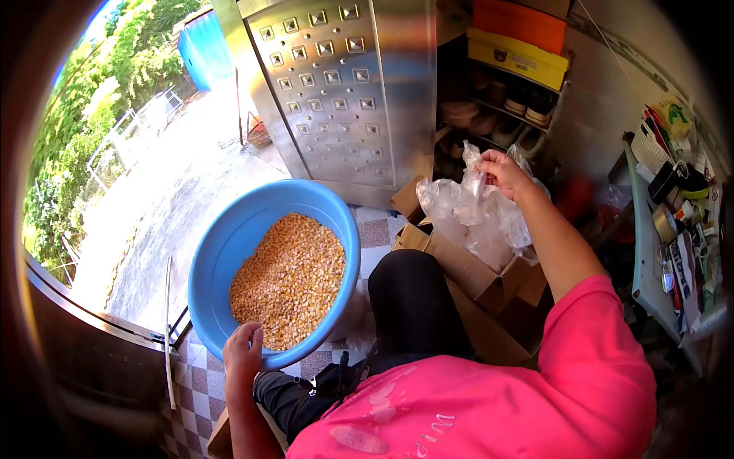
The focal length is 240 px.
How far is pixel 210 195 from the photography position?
5.626ft

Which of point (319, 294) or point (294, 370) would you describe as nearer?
point (319, 294)

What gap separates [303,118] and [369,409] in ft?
2.725

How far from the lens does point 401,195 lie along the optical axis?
2.290 ft

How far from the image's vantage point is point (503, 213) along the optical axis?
49.8cm

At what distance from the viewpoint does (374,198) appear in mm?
1151

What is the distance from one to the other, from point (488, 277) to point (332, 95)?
661mm

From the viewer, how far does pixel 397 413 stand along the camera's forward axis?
20.1 cm

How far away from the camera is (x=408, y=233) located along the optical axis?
0.692 metres

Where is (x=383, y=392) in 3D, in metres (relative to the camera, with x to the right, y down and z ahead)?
(0.004, 0.189, 0.237)

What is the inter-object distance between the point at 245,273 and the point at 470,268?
0.597 meters

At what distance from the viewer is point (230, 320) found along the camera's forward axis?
1.594 ft

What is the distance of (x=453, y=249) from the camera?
0.507m

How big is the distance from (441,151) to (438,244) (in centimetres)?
59.8

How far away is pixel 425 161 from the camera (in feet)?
2.543

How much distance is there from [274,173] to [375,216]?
106.4 cm

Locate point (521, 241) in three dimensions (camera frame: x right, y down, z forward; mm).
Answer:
(301, 13, 438)

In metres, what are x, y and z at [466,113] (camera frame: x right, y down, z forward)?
(0.314, -0.443, 0.730)

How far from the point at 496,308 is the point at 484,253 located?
0.190 m
